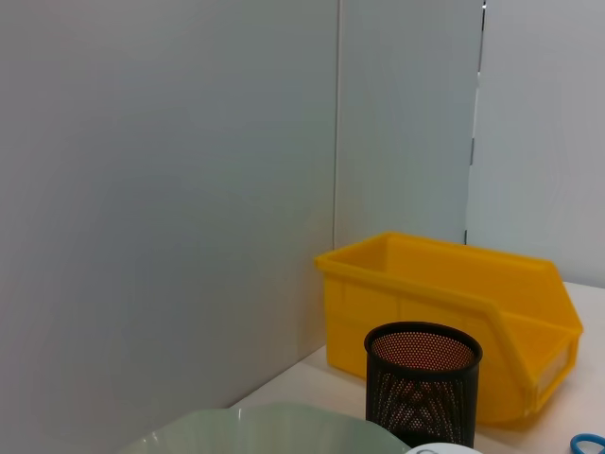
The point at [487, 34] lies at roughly 88 centimetres from the camera.
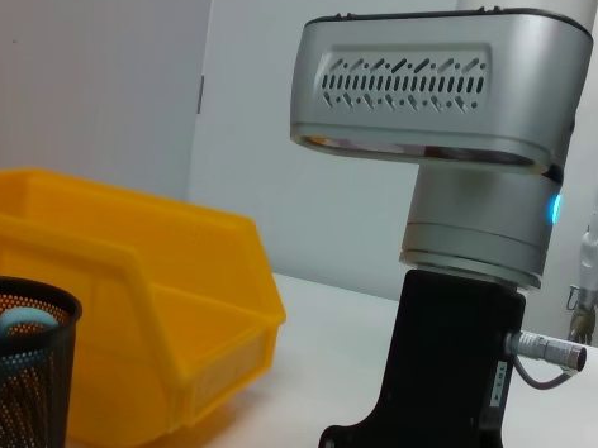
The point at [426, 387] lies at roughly 27 centimetres from the camera.
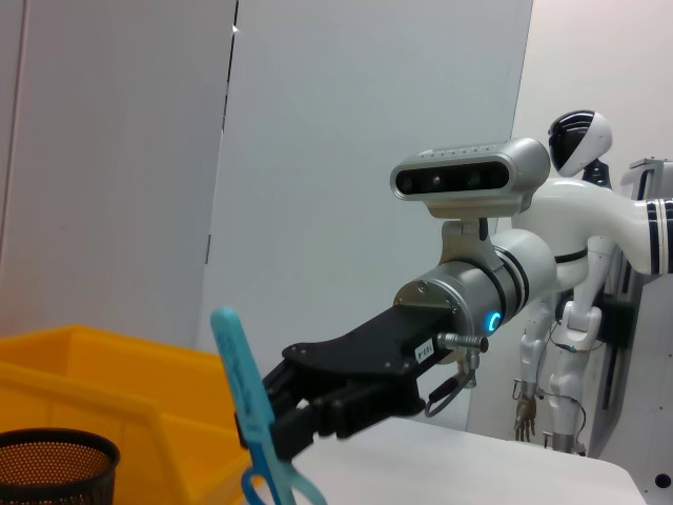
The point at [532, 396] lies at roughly 236 centimetres from the camera.
